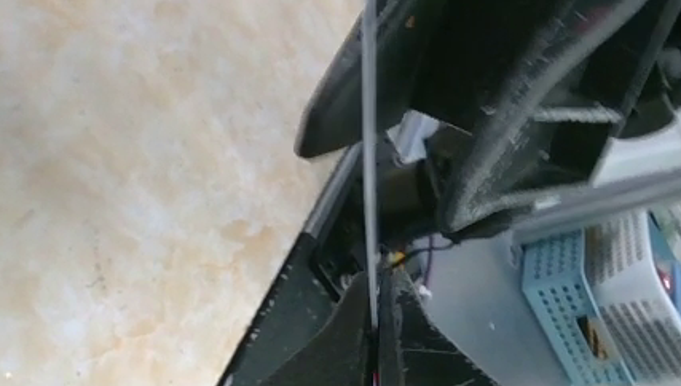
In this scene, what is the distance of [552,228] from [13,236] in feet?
2.335

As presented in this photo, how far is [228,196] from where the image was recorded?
0.444m

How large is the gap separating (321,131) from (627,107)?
0.297 feet

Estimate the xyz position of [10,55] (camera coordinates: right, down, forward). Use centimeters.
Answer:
(-15.6, -6.6, 33.6)

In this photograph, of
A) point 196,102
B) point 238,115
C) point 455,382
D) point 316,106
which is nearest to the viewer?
point 455,382

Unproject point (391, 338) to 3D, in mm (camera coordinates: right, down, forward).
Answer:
(8, 22, 102)

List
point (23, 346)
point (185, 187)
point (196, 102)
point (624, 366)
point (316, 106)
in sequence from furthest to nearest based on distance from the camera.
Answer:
point (624, 366) → point (196, 102) → point (185, 187) → point (23, 346) → point (316, 106)

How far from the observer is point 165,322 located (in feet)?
1.212

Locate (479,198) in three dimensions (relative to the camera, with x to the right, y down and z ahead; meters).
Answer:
(0.033, 0.001, 0.161)

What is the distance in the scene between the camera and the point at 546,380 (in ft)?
2.791

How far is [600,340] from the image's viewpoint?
85.2 centimetres

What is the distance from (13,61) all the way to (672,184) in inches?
25.74

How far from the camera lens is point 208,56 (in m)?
0.468

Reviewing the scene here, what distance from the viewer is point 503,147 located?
159 mm

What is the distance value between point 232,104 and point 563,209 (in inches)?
20.31

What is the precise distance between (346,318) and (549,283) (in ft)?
2.564

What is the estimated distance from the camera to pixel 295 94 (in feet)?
1.803

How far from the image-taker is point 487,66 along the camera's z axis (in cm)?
20.5

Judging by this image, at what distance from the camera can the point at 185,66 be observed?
1.460 ft

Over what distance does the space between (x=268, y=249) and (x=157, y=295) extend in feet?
0.347

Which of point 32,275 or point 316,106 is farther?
point 32,275

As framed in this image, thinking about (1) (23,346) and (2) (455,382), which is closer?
(2) (455,382)

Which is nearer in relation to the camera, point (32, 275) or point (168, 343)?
point (32, 275)
